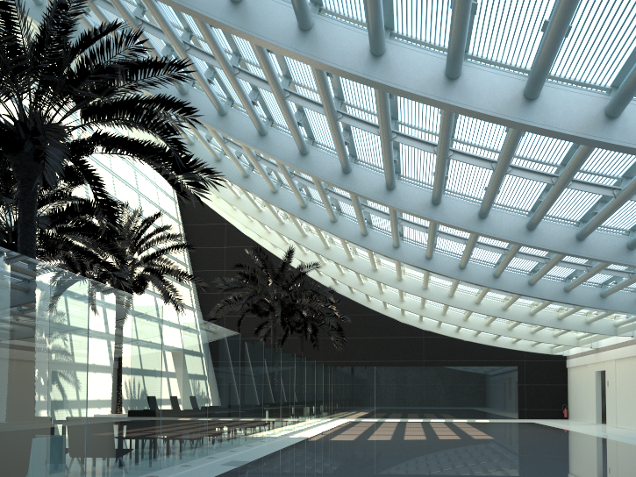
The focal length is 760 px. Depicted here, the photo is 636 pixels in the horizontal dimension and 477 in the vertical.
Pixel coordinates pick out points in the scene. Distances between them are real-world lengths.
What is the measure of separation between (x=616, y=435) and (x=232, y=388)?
42.0ft

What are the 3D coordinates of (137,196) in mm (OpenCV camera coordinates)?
(-8127, -1820, 35087)

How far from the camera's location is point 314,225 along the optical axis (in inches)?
869

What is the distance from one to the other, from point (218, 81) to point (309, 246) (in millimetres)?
13032

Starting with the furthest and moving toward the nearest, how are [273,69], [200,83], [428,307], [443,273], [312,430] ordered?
[428,307]
[312,430]
[443,273]
[200,83]
[273,69]

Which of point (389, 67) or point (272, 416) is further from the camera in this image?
point (272, 416)

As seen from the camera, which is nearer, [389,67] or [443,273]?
[389,67]

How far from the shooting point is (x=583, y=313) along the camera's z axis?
2690 cm

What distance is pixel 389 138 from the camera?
1263cm

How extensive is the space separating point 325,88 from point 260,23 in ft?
6.29

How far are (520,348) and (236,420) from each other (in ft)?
79.8

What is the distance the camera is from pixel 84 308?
939 cm

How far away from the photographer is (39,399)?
319 inches

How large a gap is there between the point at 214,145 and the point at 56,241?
6.83 metres

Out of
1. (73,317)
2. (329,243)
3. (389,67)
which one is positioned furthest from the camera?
(329,243)

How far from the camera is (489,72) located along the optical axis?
9480 mm

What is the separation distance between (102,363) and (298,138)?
6.71m

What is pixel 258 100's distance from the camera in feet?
50.4

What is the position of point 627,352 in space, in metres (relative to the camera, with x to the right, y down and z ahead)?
(11.28, 4.12, 27.53)

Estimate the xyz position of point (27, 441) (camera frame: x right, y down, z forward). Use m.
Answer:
(-3.04, 2.11, 7.78)

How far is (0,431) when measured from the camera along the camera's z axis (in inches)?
286

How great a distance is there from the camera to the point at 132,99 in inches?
444

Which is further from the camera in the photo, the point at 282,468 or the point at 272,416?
the point at 272,416
